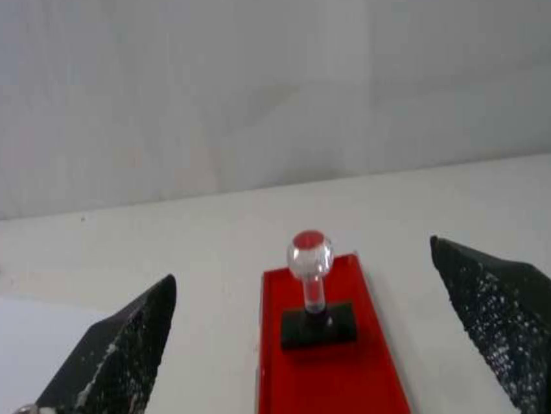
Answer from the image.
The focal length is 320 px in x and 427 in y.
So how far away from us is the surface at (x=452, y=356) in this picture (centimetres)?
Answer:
roughly 21.4 centimetres
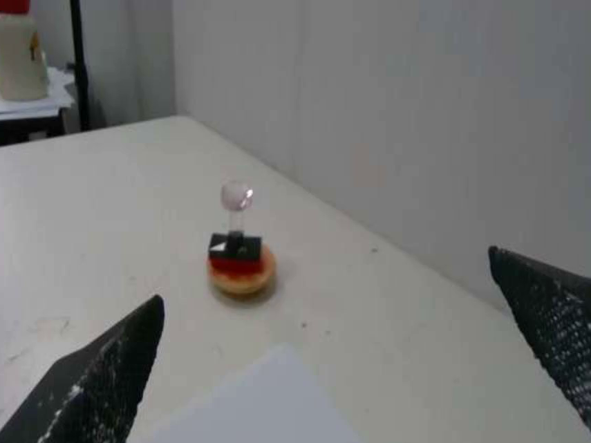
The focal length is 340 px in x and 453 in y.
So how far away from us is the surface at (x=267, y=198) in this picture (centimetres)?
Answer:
roughly 50.1 centimetres
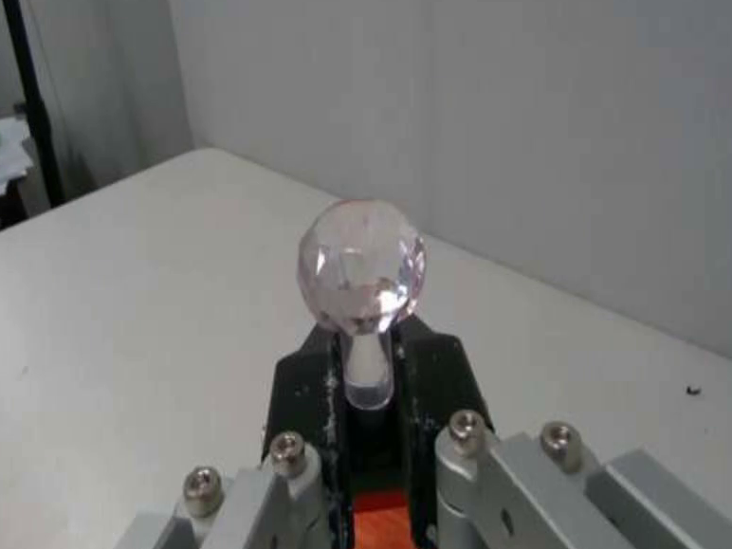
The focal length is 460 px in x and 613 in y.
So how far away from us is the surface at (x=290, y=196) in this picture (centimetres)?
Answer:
roughly 42.5 centimetres
